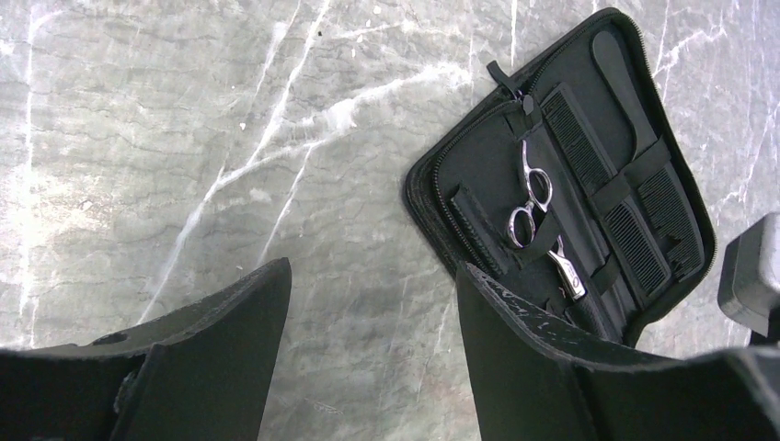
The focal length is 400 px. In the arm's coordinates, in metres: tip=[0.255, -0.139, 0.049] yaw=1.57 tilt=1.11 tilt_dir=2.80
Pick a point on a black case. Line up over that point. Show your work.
Black case: at (578, 105)
Where the gripper would land: (328, 269)
Offset right in the picture: about 0.162 m
Offset up in the picture: about 0.110 m
Picture right, in the arm's axes = (cos(yaw), sin(yaw)) = (cos(1.57), sin(1.57)) = (0.001, 1.000)
Picture up, in the arm's axes = (-sin(yaw), cos(yaw)) = (-1.000, 0.001)
Move = offset right * picture right + offset up * picture up = 0.162 * (0.001, 1.000) + 0.110 * (-1.000, 0.001) = (-0.110, 0.162) m
New position = tip + move = (0.255, -0.139) + (-0.110, 0.162) = (0.145, 0.023) m
Distance to move = sqrt((-0.110)^2 + 0.162^2) = 0.196 m
Lined up before the move (within 0.02 m)? 0.196 >= 0.02, so no
